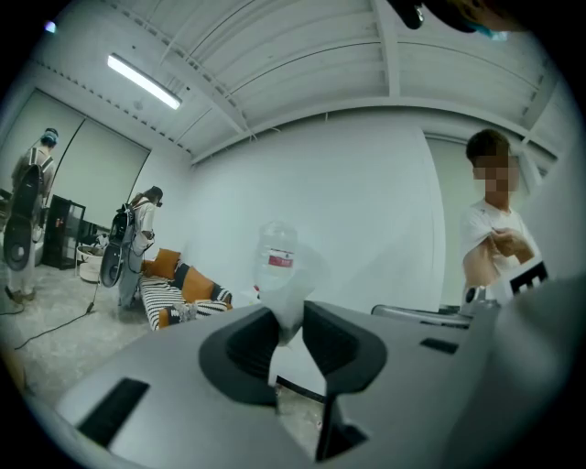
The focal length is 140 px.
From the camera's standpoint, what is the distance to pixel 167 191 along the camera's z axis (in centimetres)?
220.5

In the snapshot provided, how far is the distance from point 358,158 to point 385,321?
1.326 m

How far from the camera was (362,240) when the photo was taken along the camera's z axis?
0.894 meters

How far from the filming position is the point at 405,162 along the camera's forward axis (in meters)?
0.864

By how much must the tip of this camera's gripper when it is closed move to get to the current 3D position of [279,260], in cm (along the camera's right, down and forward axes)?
(-9.2, 10.8, 72.8)

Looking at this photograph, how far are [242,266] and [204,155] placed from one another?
250.4 cm

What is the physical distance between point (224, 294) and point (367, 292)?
4.179 ft

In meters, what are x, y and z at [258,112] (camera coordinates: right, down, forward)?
(-0.475, -1.680, 1.501)

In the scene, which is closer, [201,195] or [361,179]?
[361,179]

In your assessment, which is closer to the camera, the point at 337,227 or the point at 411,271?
the point at 411,271

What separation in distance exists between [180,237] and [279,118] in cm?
250.5

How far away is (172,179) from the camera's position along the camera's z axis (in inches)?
89.38

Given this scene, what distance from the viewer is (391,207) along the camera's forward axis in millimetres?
854

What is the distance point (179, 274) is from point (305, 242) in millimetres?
1945

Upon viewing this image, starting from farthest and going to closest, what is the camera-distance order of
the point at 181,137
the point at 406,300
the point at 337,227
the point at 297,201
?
1. the point at 181,137
2. the point at 297,201
3. the point at 337,227
4. the point at 406,300

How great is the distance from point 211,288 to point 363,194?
163.9 cm

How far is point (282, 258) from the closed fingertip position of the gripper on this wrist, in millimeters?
746

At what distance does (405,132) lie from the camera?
904 mm

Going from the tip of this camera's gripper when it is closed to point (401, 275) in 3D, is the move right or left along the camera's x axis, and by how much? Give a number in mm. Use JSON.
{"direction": "right", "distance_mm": 673}

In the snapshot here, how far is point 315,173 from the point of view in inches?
47.29

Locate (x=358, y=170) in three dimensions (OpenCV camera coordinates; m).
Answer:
(0.542, -0.530, 1.029)

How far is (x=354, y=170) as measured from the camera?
1.043 m

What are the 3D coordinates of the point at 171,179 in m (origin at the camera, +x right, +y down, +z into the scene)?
(-2.576, -1.155, 2.254)

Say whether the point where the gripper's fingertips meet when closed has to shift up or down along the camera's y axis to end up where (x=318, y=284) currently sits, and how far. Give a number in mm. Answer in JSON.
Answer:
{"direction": "down", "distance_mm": 305}

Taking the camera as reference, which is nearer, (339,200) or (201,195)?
(339,200)

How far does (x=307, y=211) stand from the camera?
1141 mm

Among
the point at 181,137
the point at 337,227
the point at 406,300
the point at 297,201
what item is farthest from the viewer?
the point at 181,137
